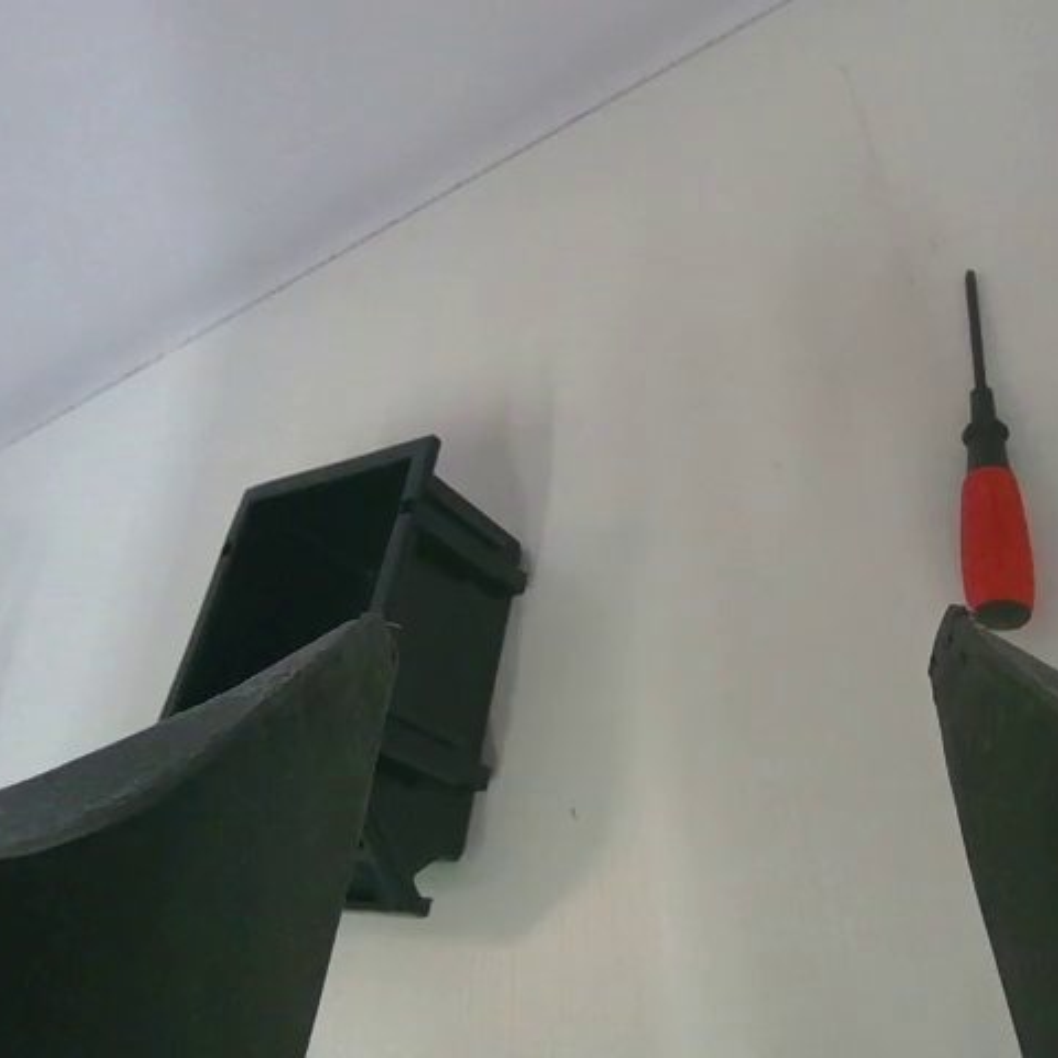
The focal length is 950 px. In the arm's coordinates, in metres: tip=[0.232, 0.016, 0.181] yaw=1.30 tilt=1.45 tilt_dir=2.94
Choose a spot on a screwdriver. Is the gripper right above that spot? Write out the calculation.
Screwdriver: pixel (997, 549)
Spot straight below the gripper: (951, 852)
Error right in the image ≈ 0.033 m
Error up in the image ≈ 0.083 m
Image right, in the arm's axes = (cos(yaw), sin(yaw)) = (cos(1.30), sin(1.30)) = (0.267, 0.964)
Image up, in the arm's axes = (-sin(yaw), cos(yaw)) = (-0.964, 0.267)
Move = error right · image right + error up · image up = 0.033 · (0.267, 0.964) + 0.083 · (-0.964, 0.267) = (-0.071, 0.054) m
New position = tip + move = (0.232, 0.016) + (-0.071, 0.054) = (0.161, 0.070) m
Distance to move = √((-0.071)² + 0.054²) = 0.089 m
Lined up (within 0.02 m)? 0.089 ≥ 0.02, so no
